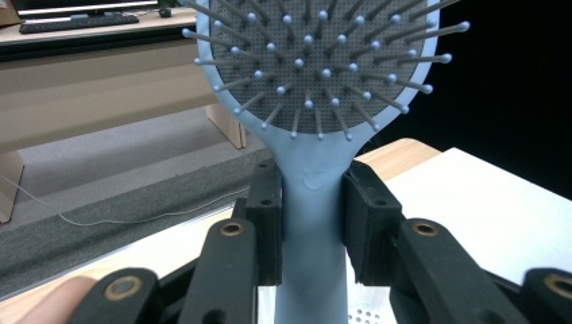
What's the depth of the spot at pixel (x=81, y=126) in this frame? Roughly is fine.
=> about 135 cm
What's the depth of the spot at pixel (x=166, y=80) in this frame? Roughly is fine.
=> about 145 cm
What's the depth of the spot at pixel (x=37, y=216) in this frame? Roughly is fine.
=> about 140 cm
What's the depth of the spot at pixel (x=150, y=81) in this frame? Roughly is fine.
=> about 141 cm
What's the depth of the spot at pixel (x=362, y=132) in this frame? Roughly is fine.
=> about 8 cm
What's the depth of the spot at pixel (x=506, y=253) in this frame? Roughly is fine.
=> about 35 cm
